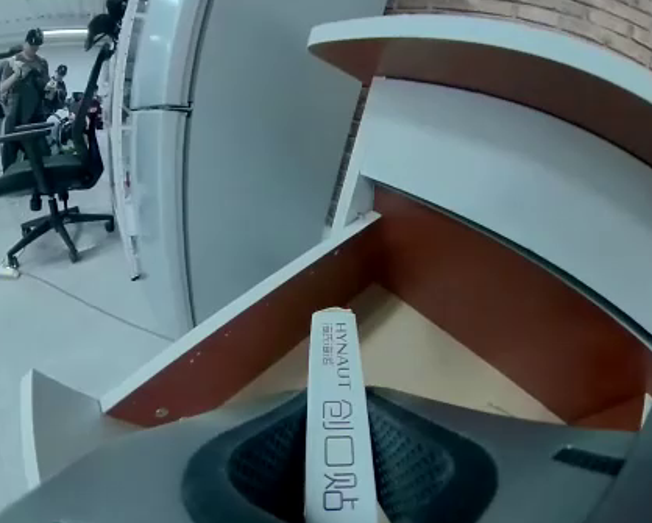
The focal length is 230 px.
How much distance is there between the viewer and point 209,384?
173mm

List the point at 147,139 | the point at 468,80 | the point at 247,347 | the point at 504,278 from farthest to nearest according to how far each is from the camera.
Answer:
the point at 147,139 > the point at 247,347 > the point at 504,278 > the point at 468,80

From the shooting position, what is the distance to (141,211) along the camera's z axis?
0.574m

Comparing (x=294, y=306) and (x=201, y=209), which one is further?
(x=201, y=209)

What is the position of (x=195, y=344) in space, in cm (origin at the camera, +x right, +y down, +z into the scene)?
(-9.0, 5.6, 14.4)

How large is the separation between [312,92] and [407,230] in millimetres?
522

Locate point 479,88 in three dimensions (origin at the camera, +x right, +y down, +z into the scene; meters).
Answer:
(0.088, -0.102, 0.106)

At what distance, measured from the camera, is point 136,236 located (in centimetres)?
75.0

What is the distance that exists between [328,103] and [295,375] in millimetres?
657

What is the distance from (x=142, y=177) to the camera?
0.487 metres

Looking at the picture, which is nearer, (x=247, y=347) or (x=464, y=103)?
(x=464, y=103)

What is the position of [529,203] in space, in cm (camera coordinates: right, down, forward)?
(12.0, -3.6, 11.2)

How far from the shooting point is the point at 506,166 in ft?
0.383

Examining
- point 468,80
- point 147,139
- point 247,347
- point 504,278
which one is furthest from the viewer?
point 147,139

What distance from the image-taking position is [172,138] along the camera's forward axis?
0.362 m

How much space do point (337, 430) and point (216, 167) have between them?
0.519 m

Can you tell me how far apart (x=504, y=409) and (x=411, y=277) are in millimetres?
166

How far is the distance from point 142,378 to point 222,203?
1.474 ft

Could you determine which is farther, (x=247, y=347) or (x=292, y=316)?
(x=292, y=316)

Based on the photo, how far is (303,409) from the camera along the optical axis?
0.082m

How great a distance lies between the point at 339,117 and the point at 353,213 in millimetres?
565

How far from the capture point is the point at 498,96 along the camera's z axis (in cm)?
10.4

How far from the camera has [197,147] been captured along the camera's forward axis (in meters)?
0.407
